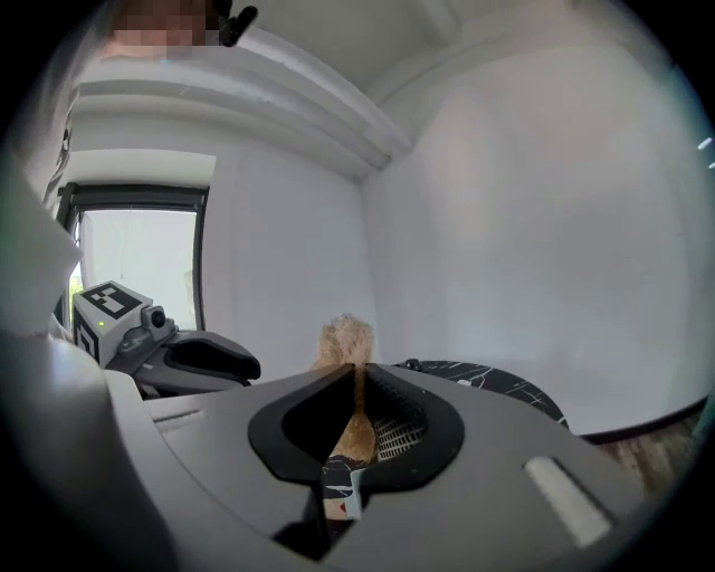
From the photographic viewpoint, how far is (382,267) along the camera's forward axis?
1.23 m

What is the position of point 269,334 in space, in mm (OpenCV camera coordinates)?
(-422, 248, 726)

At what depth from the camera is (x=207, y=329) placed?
1.758 ft

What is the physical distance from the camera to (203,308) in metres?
0.54

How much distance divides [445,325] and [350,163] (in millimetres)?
1319

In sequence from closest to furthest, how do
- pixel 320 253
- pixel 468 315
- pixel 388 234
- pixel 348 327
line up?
pixel 348 327, pixel 468 315, pixel 320 253, pixel 388 234

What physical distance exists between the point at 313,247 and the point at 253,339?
593mm

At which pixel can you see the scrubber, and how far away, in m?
[344, 334], 0.123 m

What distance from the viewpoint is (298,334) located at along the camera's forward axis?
0.83 metres

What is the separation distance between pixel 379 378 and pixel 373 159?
1.42 m

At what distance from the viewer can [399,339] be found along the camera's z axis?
3.755 ft

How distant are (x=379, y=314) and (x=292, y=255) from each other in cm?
75.7

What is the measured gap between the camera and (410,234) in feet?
3.49

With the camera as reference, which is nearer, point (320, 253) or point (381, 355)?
point (320, 253)

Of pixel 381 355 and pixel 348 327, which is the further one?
pixel 381 355

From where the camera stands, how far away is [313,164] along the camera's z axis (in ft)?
3.44

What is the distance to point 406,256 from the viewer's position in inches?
43.03

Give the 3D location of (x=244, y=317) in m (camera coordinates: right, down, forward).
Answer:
(-0.509, 0.158, 0.656)
